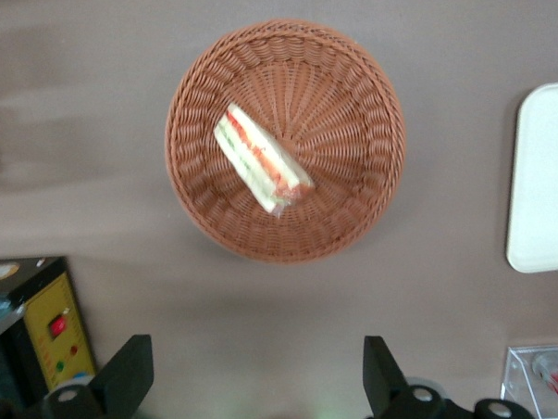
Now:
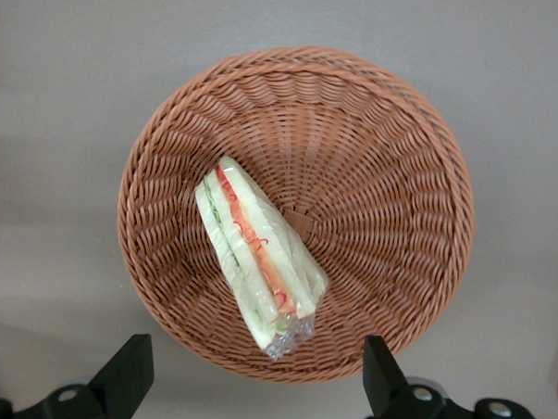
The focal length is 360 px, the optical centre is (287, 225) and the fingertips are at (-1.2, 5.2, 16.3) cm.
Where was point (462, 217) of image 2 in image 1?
[395, 120]
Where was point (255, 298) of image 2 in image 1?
[261, 183]
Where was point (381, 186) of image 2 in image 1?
[341, 112]
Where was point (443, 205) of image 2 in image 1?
[383, 116]
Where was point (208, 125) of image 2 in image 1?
[217, 85]
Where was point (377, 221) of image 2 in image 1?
[342, 137]
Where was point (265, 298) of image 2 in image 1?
[267, 181]
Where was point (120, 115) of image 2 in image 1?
[156, 88]
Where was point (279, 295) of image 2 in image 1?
[276, 178]
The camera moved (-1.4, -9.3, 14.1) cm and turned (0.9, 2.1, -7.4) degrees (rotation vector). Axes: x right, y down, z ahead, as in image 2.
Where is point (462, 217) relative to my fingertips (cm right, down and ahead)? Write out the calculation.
Match in image 1: (395, 120)
Lens distortion: small
With the camera's turn undone = (395, 120) rotated by (-0.9, -2.1, 7.4) degrees = (392, 141)
Shift in y = 141 - 217 = -76 px
Pixels from centre = 141 - 225 = -84 px
Depth = (focal length * move down - pixels from centre * move ahead) / shift = (360 * (-9.3) - (-84) * 14.1) / (-76) = (-3348 - (-1184.4)) / (-76) = -2163.6 / (-76) = 28.5 cm
Right of the camera = (x - centre x) * depth / focal length = (462 - 287) * 28.5 / 360 = 13.9 cm
Down from the camera = (y - centre y) * depth / focal length = (217 - 225) * 28.5 / 360 = -0.6 cm
From the fingertips = (right, down, depth) - fingertips = (13.9, -0.6, 28.5) - (-1.2, 5.2, 16.3) = (15.1, -5.8, 12.2) cm
Is that point where the fingertips would close? no
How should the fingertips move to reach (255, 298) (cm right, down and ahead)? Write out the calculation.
Match in image 1: (261, 183)
Lens distortion: small
With the camera's turn undone = (261, 183) rotated by (-0.9, -2.1, 7.4) degrees = (253, 185)
Shift in y = 185 - 298 = -113 px
Pixels from centre = 185 - 225 = -40 px
Depth = (focal length * move down - pixels from centre * move ahead) / shift = (360 * (-9.3) - (-40) * 14.1) / (-113) = (-3348 - (-564)) / (-113) = -2784 / (-113) = 24.6 cm
Right of the camera = (x - centre x) * depth / focal length = (255 - 287) * 24.6 / 360 = -2.2 cm
Down from the camera = (y - centre y) * depth / focal length = (298 - 225) * 24.6 / 360 = 5.0 cm
From the fingertips = (right, down, depth) - fingertips = (-2.2, 5.0, 24.6) - (-1.2, 5.2, 16.3) = (-1.0, -0.2, 8.3) cm
Is that point where the fingertips would close? no
